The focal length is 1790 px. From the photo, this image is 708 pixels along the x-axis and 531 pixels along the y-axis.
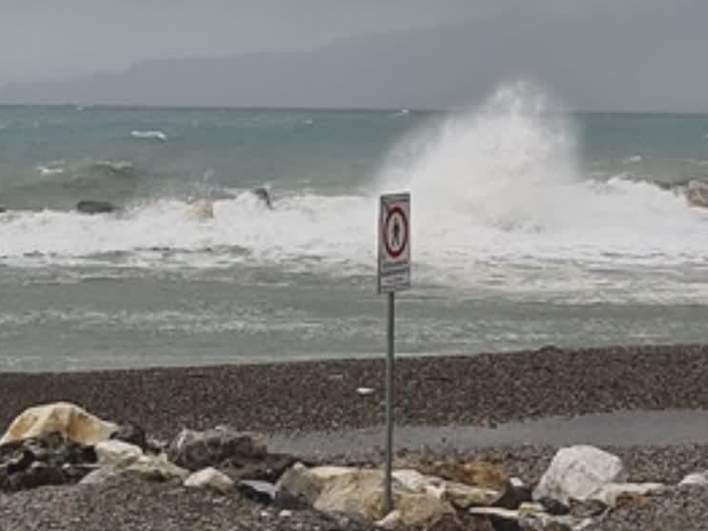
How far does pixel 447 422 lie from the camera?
14.4m

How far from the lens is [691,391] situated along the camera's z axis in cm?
1562

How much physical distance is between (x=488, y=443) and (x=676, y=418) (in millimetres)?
1928

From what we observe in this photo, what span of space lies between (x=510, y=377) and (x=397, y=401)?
52.7 inches

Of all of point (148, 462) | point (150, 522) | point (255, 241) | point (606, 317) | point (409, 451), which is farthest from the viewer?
point (255, 241)

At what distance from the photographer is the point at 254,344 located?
18.7 meters

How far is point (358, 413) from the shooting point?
14777 mm

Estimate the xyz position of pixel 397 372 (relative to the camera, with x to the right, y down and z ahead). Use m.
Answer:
(0.39, 0.96, 16.09)

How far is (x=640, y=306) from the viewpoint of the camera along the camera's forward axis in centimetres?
2184

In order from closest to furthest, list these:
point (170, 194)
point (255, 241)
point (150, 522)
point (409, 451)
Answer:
point (150, 522) < point (409, 451) < point (255, 241) < point (170, 194)

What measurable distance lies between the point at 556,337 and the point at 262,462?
26.7 ft

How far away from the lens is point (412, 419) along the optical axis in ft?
47.9

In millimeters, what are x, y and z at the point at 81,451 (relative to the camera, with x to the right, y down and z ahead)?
(-1708, 1174, 11310)

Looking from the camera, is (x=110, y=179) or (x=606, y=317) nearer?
(x=606, y=317)

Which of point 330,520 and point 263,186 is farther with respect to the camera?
point 263,186

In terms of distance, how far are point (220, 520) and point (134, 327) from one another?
1122 centimetres

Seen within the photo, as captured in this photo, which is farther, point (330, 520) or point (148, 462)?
point (148, 462)

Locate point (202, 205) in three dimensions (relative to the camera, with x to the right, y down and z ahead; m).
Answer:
(-3.24, -1.27, 38.53)

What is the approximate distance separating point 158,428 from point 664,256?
54.6 feet

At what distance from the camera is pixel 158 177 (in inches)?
1926

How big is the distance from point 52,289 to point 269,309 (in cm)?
402

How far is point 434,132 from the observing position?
44016 millimetres

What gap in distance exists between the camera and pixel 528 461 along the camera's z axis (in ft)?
41.5
